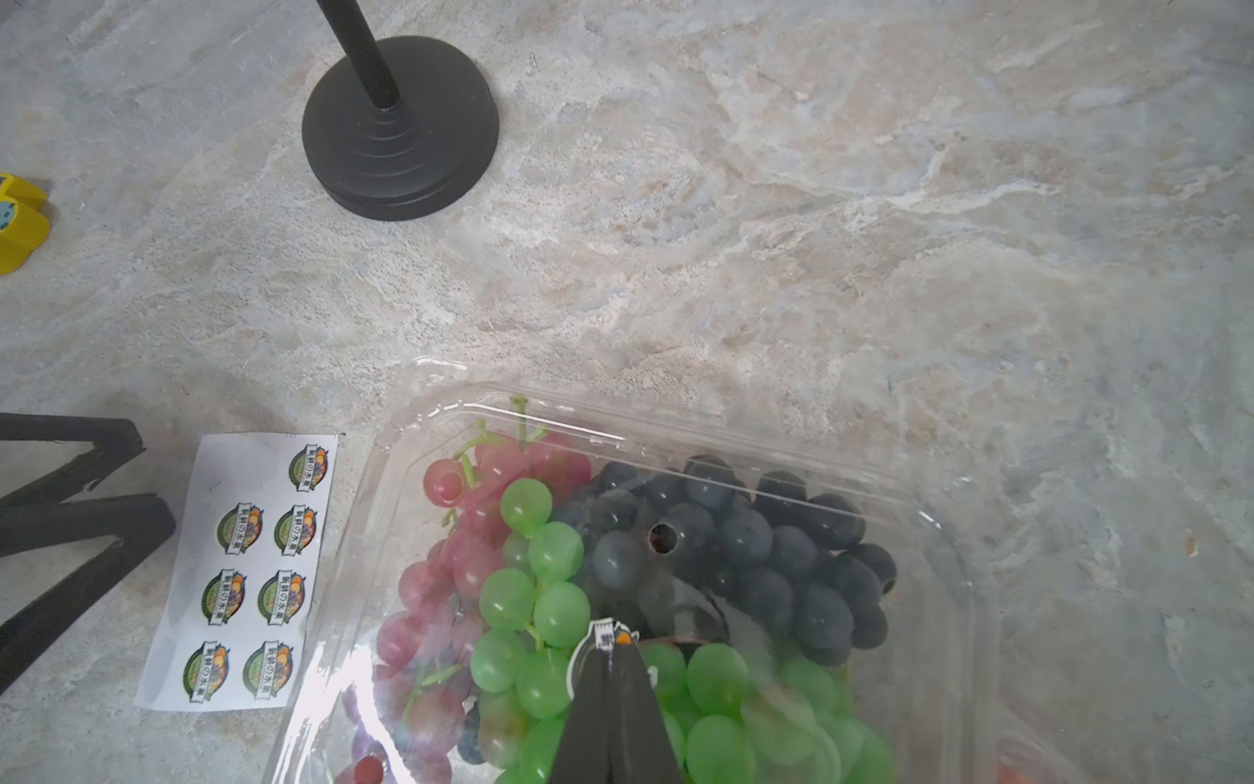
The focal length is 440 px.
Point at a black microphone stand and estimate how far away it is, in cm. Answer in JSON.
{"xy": [400, 129], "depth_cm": 25.3}
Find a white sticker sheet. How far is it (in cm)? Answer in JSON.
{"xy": [204, 611], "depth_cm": 21.2}
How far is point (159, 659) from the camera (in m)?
0.208
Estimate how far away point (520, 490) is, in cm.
16.1
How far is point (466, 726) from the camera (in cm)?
14.4
